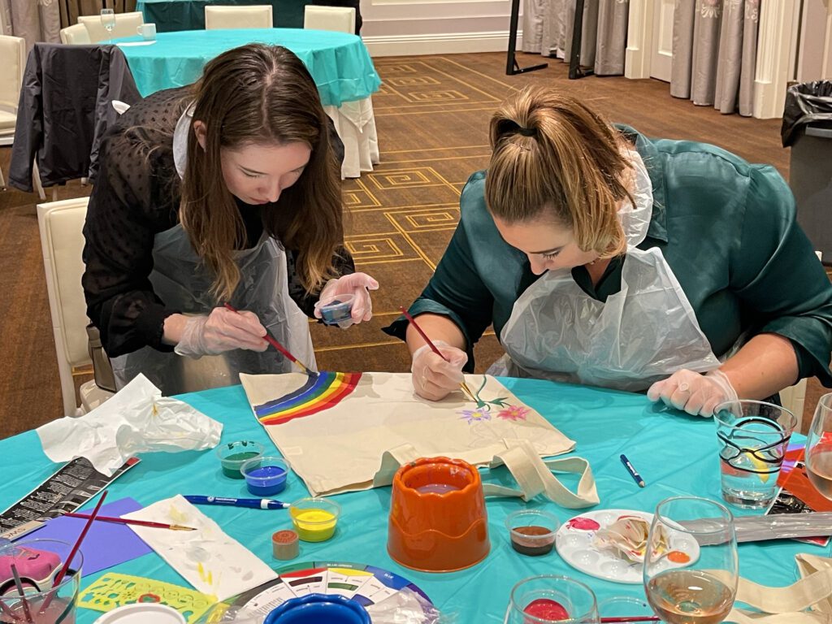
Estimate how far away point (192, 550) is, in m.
1.219
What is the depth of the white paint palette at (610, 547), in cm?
120.3
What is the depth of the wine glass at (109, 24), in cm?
554.3
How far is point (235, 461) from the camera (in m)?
1.431
